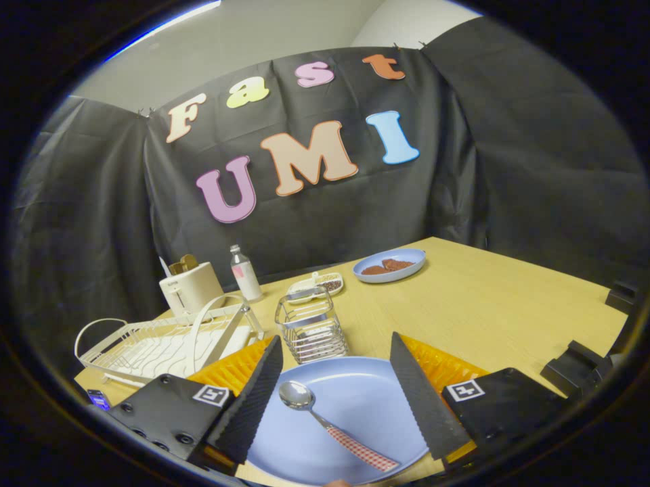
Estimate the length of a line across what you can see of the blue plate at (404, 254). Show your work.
Real size ≈ 20.5 cm
Opposite edges: (355, 274), (424, 257)
Size in pixels = sqrt((424 - 355)^2 + (274 - 257)^2) = 71 px
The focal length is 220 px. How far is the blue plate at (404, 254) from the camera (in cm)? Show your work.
Distance = focal length * real size / size in pixels = 220 * 20.5 / 71 = 63.5 cm
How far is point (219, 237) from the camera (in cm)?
95.1
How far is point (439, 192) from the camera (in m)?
0.87
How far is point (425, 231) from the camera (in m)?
0.91
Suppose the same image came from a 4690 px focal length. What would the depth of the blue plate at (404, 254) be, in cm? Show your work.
Distance = focal length * real size / size in pixels = 4690 * 20.5 / 71 = 1354.2 cm
